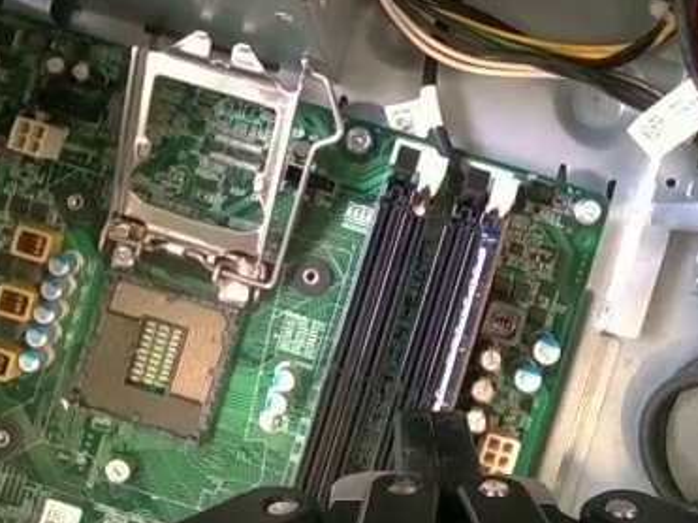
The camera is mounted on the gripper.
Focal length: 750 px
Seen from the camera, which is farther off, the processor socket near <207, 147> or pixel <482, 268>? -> the processor socket near <207, 147>
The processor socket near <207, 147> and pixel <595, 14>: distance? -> 12.9 cm
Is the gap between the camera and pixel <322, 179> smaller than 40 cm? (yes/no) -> yes
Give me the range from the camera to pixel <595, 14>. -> 22.7 cm
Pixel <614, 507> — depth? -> 10.8 cm
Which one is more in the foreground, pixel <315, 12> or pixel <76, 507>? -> pixel <315, 12>
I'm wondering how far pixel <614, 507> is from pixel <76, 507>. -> 17.8 cm
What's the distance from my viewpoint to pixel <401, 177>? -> 20.7 cm
